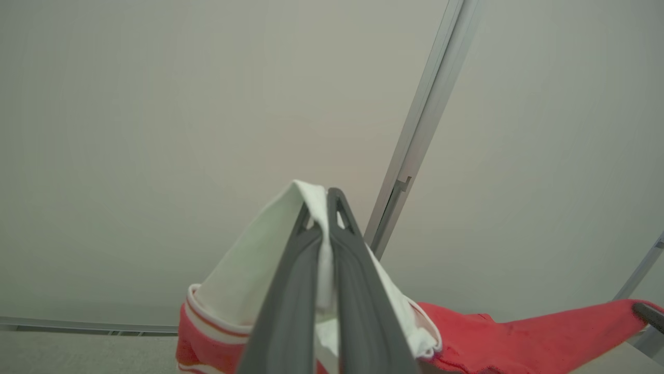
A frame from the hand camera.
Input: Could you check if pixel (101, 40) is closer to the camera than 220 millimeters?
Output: No.
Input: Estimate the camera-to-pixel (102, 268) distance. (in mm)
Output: 439 millimeters.
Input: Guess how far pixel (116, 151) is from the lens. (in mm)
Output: 381 millimeters.
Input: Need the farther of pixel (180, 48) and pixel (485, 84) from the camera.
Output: Pixel (485, 84).
